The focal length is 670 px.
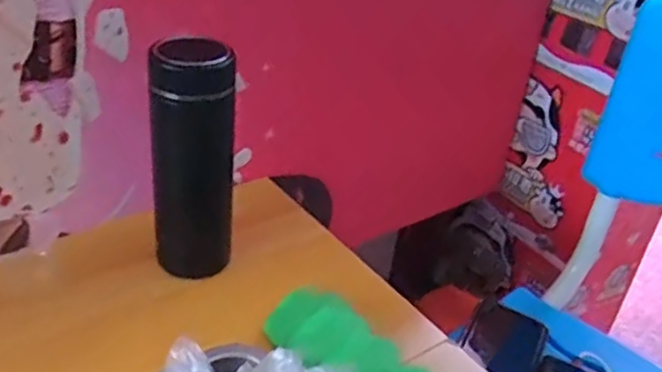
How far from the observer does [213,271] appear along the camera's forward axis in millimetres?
646

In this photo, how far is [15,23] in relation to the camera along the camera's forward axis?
0.573m

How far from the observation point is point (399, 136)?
143.8cm

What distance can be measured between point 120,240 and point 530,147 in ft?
2.698

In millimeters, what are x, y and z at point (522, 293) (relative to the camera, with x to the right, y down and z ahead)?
(227, 127, 792)

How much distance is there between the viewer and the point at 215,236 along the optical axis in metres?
0.635

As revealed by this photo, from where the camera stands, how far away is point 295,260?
726mm

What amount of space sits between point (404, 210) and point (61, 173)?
0.923 m

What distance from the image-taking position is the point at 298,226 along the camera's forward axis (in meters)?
0.751

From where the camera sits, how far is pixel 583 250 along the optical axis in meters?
1.144

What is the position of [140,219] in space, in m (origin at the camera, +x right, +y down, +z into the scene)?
(-0.198, 0.035, 0.696)

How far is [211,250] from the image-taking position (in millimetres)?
635

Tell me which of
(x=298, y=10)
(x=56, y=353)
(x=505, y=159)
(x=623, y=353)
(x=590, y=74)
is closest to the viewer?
(x=56, y=353)

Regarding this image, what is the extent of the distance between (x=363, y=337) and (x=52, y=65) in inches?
14.52

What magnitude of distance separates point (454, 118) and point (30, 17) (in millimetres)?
915

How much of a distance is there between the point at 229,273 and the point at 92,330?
6.08 inches

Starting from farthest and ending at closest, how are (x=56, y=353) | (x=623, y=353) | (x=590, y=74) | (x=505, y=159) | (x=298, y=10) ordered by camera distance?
(x=298, y=10) → (x=505, y=159) → (x=590, y=74) → (x=623, y=353) → (x=56, y=353)

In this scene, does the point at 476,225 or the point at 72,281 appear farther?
the point at 476,225

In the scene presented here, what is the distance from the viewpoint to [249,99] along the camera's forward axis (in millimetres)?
1589

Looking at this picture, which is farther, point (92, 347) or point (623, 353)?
point (623, 353)

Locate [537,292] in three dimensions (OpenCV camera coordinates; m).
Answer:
(0.394, 0.203, 1.273)

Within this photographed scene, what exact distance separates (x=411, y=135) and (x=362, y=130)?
12.3 centimetres
